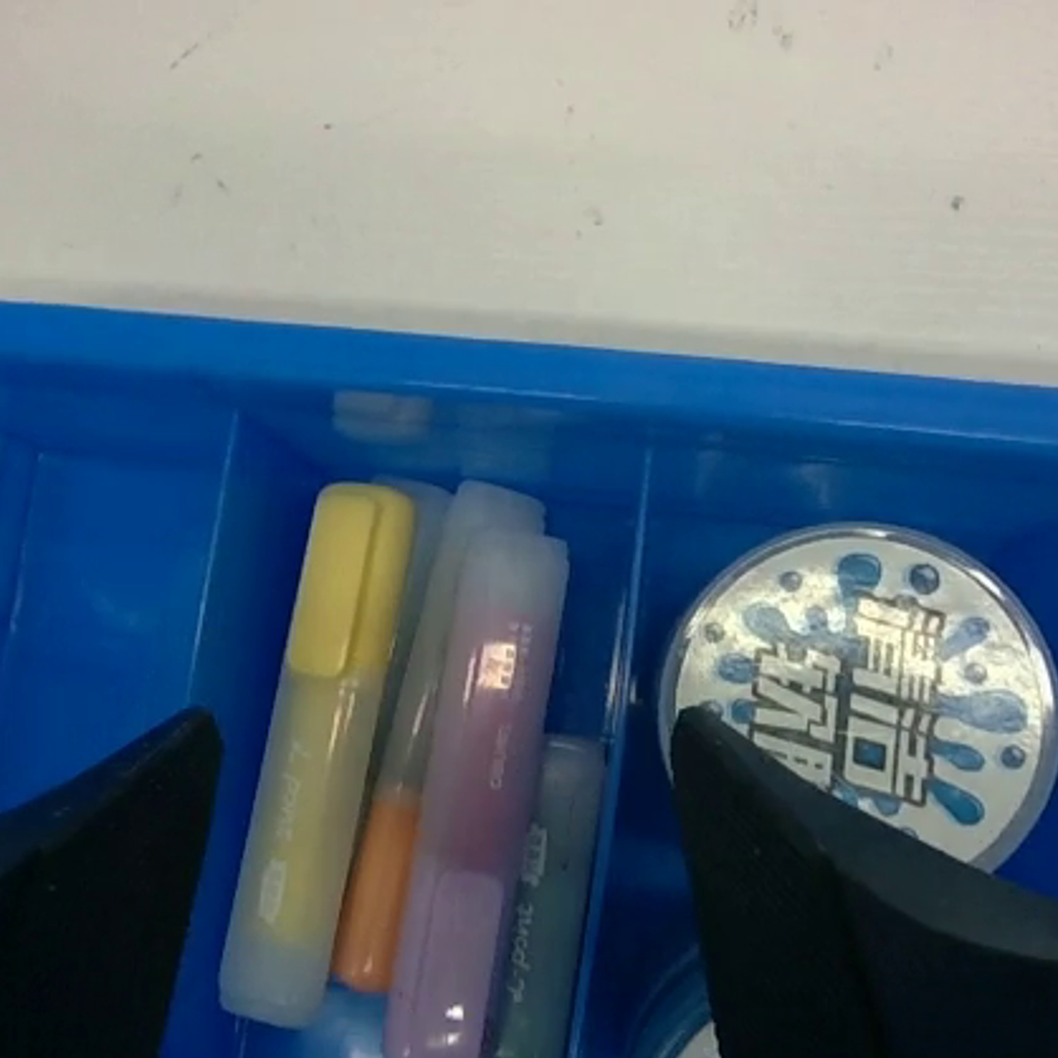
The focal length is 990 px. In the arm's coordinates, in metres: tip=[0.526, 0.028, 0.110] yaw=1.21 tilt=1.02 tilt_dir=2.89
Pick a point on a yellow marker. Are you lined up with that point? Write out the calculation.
Yellow marker: at (335, 664)
Where the gripper would land, going straight down: (494, 781)
Gap right in the picture ≈ -0.034 m
Gap up in the picture ≈ 0.025 m
Picture right, in the arm's axes = (cos(yaw), sin(yaw)) = (cos(1.21), sin(1.21)) = (0.353, 0.936)
Picture up, in the arm's axes = (-sin(yaw), cos(yaw)) = (-0.936, 0.353)
Move = gap right × picture right + gap up × picture up = -0.034 × (0.353, 0.936) + 0.025 × (-0.936, 0.353) = (-0.035, -0.023) m
New position = tip + move = (0.526, 0.028) + (-0.035, -0.023) = (0.491, 0.005) m
Length of the move = √((-0.035)² + (-0.023)²) = 0.042 m
Lined up (within 0.02 m)? 0.042 ≥ 0.02, so no
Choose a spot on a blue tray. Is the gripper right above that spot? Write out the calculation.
Blue tray: at (8, 530)
Where the gripper would land, going straight down: (494, 781)
Gap right in the picture ≈ -0.130 m
Gap up in the picture ≈ 0.063 m
Picture right, in the arm's axes = (cos(yaw), sin(yaw)) = (cos(1.21), sin(1.21)) = (0.353, 0.936)
Picture up, in the arm's axes = (-sin(yaw), cos(yaw)) = (-0.936, 0.353)
Move = gap right × picture right + gap up × picture up = -0.130 × (0.353, 0.936) + 0.063 × (-0.936, 0.353) = (-0.105, -0.099) m
New position = tip + move = (0.526, 0.028) + (-0.105, -0.099) = (0.421, -0.071) m
Length of the move = √((-0.105)² + (-0.099)²) = 0.144 m
Lined up (within 0.02 m)? 0.144 ≥ 0.02, so no
